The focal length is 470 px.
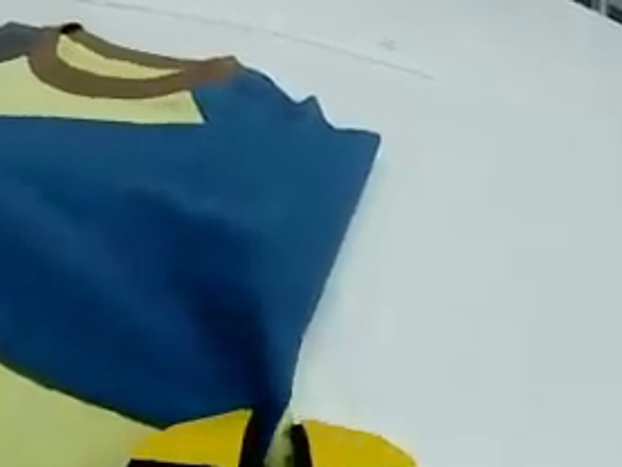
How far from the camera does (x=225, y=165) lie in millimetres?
188

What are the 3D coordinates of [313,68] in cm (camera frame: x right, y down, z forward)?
(0.3, -10.2, 28.2)

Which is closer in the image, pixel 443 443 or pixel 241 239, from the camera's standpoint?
pixel 443 443

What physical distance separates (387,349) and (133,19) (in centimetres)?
28.9

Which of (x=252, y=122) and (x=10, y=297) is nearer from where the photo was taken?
(x=10, y=297)

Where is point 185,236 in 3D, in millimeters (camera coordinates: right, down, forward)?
(-41, 1, 150)

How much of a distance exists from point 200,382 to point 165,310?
0.081 ft

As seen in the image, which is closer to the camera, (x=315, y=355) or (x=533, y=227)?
(x=315, y=355)

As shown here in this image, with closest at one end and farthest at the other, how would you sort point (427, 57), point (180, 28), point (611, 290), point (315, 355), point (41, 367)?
point (41, 367)
point (315, 355)
point (611, 290)
point (180, 28)
point (427, 57)

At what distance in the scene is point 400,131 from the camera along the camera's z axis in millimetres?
246

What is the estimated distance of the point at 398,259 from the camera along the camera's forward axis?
179 mm

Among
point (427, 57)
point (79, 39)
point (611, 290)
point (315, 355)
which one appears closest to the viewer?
point (315, 355)

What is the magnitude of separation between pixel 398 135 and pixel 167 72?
0.130m

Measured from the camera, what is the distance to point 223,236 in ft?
0.495

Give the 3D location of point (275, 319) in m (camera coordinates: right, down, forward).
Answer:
(-0.010, 0.025, 0.134)

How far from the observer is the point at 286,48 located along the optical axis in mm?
298

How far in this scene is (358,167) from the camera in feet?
0.652

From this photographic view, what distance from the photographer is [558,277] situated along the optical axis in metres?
0.187

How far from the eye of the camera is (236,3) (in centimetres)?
35.0

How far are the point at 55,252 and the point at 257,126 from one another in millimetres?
112

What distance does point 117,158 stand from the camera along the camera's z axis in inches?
6.95

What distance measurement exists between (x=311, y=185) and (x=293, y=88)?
3.78 inches

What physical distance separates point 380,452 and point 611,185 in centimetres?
25.0
